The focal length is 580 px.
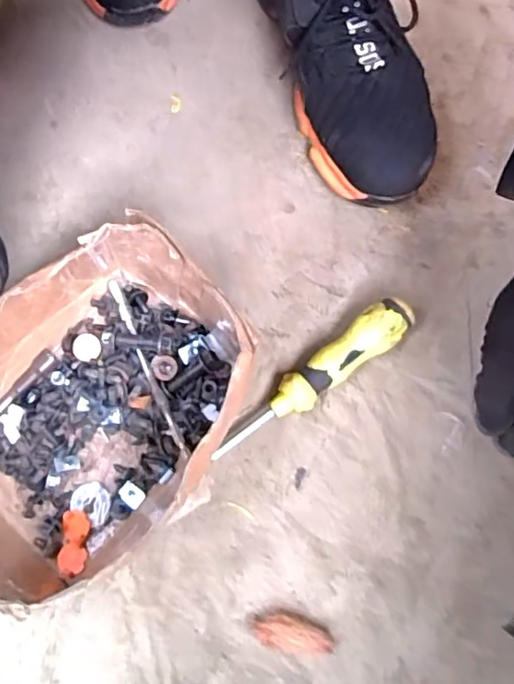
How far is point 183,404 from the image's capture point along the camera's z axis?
41.0 centimetres

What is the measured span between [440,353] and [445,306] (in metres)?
0.037

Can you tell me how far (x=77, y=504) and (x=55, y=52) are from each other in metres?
0.380

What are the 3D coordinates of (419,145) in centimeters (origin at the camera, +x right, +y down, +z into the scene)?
(11.9, -14.4, 41.7)

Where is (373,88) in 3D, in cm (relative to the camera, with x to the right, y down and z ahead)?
(8.6, -18.7, 41.3)

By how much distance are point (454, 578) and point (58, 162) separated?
42.3 cm

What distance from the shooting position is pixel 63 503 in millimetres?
398

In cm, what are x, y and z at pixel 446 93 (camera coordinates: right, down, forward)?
(16.5, -21.7, 49.2)

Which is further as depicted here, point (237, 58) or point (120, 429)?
point (237, 58)

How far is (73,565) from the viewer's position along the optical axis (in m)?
0.388

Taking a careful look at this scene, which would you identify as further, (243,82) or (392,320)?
(243,82)

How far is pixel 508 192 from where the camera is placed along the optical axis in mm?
353

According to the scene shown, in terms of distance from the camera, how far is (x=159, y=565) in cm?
39.9

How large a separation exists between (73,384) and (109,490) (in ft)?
0.249

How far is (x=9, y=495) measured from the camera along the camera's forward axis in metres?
0.399

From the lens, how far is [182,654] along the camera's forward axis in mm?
390

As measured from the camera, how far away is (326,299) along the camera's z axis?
443 mm

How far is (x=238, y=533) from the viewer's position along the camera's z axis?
405 millimetres

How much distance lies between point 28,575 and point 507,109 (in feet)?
1.676

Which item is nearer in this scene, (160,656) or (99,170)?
(160,656)

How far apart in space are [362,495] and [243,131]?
0.976 ft
